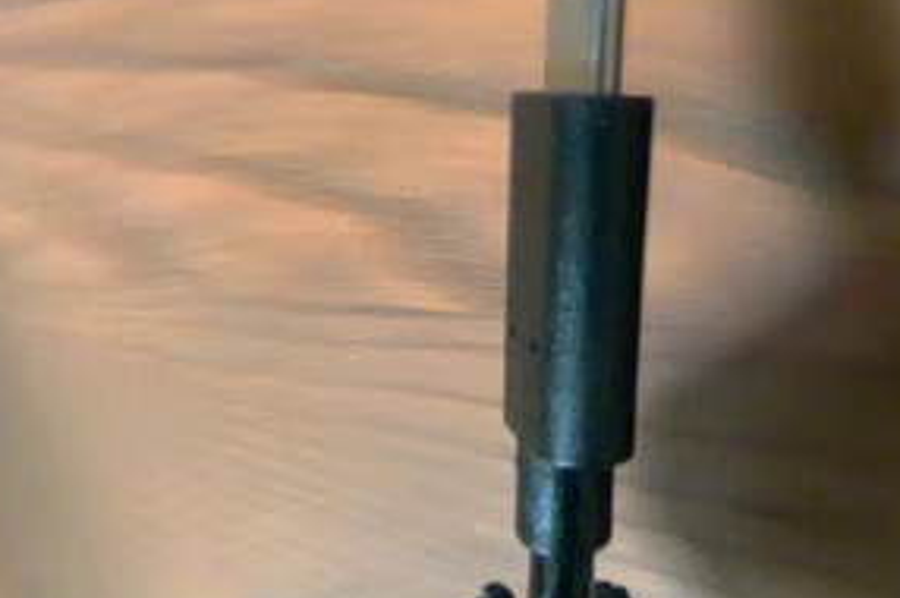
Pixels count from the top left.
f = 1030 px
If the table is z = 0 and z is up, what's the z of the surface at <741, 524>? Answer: 0.0 inches
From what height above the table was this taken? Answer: 2.9 inches
